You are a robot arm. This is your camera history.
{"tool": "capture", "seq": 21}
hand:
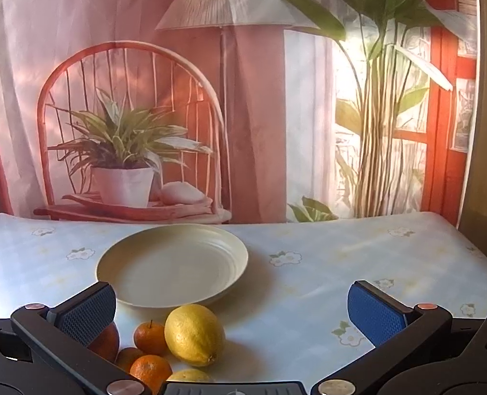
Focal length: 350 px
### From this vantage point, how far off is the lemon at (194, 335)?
approx. 0.292 m

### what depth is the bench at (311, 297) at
approx. 0.404 m

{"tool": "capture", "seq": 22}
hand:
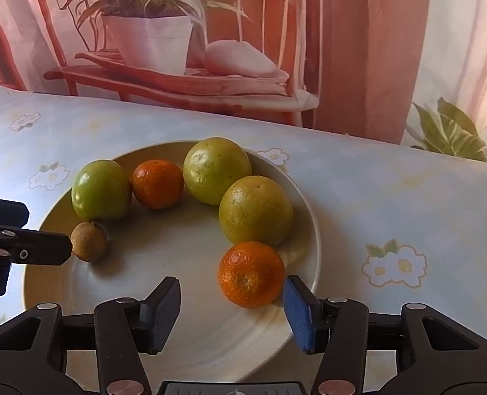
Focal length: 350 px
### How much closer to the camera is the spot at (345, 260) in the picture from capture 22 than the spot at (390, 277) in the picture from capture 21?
0.197 m

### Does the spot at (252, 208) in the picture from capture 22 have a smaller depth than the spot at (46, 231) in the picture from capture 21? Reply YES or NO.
YES

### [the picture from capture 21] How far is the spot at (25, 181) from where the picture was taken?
approx. 0.727 m

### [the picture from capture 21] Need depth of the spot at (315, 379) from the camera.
approx. 0.291 m

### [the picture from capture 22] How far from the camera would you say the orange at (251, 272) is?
approx. 0.189 m

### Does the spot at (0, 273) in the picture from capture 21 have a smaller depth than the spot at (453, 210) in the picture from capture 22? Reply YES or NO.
NO

